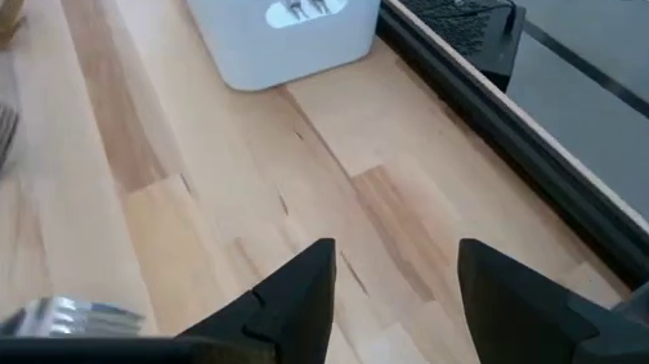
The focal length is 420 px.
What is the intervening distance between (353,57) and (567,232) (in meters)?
0.197

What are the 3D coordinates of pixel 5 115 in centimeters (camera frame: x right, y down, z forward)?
(-22.0, -4.6, 30.6)

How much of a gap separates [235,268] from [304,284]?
162mm

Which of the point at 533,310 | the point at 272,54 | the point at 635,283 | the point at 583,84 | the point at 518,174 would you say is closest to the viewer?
the point at 533,310

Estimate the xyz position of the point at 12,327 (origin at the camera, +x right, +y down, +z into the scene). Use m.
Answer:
(-0.144, 0.067, 0.203)

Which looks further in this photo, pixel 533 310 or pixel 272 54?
pixel 272 54

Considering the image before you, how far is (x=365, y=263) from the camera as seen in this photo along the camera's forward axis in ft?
0.750

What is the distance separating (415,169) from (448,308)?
0.302ft

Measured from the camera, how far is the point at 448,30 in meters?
0.799

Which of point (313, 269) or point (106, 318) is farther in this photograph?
point (106, 318)

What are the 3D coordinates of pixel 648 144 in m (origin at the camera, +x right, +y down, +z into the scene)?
(1.099, -0.127, 1.320)

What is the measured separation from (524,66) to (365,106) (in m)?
1.555

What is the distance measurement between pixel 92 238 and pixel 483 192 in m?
0.232

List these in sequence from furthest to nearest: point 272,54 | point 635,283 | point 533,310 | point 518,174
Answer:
point 272,54
point 518,174
point 635,283
point 533,310

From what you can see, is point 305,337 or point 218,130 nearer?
point 305,337

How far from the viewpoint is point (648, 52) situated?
162.0 centimetres

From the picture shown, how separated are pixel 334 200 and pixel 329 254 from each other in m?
0.157

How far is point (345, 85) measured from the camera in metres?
0.316

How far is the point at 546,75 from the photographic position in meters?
1.555

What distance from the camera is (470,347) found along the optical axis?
0.648 feet

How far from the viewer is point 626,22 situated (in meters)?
1.750

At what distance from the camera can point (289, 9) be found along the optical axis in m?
0.278

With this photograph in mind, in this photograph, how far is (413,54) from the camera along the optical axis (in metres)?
0.317
